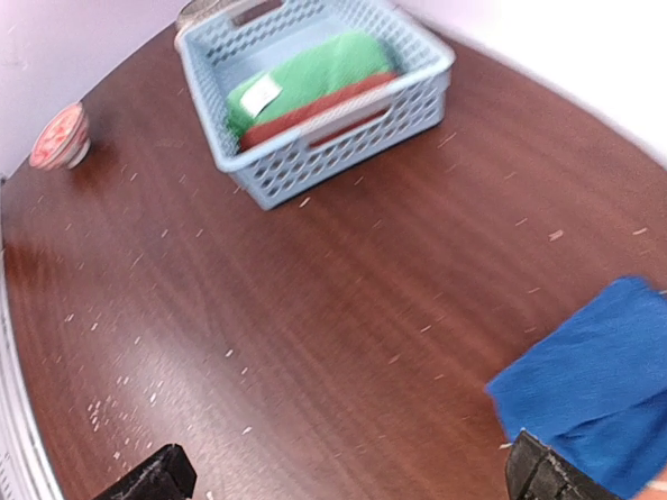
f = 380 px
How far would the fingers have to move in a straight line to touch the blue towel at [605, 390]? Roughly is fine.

18 cm

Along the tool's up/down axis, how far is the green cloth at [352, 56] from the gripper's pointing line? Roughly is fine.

14 cm up

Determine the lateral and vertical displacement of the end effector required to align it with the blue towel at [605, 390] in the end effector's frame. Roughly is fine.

16 cm right, 6 cm down

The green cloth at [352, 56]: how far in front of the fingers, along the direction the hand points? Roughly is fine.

32 cm

